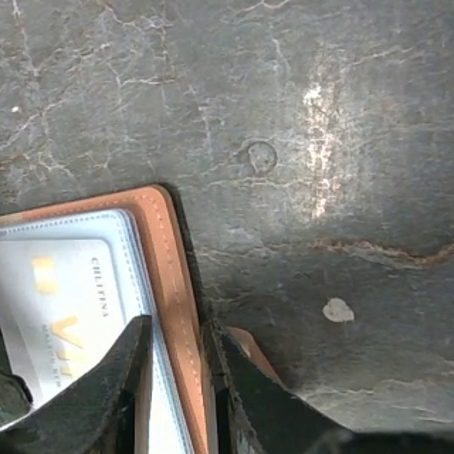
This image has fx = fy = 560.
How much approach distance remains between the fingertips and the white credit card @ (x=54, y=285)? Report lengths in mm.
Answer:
roughly 25 millimeters
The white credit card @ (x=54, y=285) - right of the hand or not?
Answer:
no
